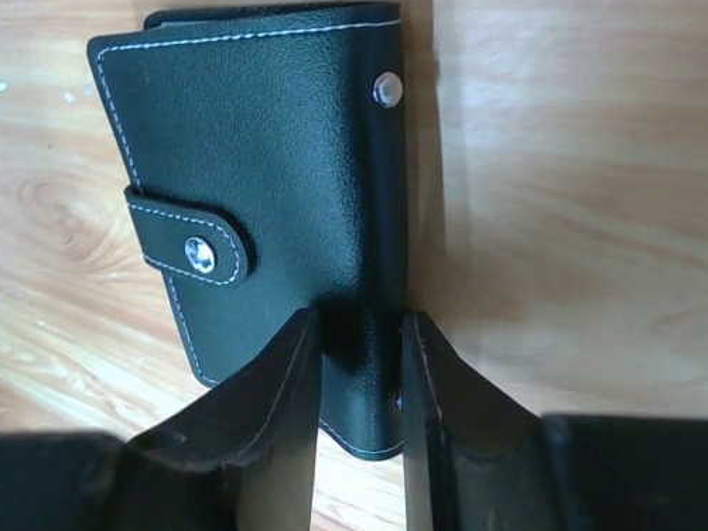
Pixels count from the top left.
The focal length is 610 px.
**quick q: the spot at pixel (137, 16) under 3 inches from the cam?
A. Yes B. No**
B

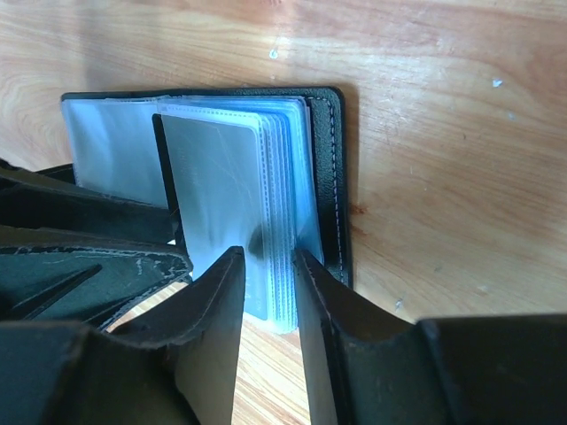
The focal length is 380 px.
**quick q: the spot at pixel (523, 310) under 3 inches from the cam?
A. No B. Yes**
A

